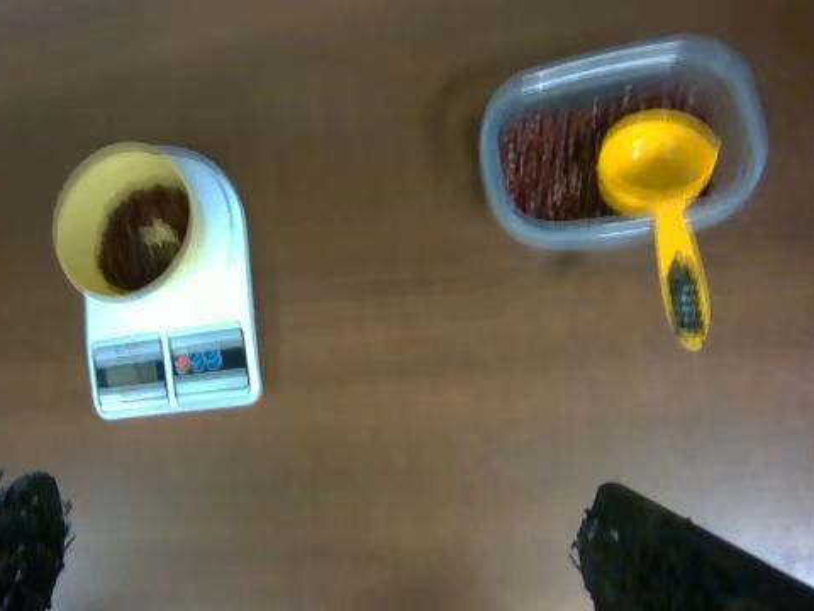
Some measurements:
Prompt: does the yellow scoop at (660, 146) fall within 20 centimetres of gripper tips
Response: no

Prompt: Project the fingertip-to-white scale at (170, 341) vector onto the approach axis: how long is it?
Response: 33.6 centimetres

Prompt: How far left or right of the fingertips is the white scale at (170, 341)?
Response: 13.6 centimetres to the left

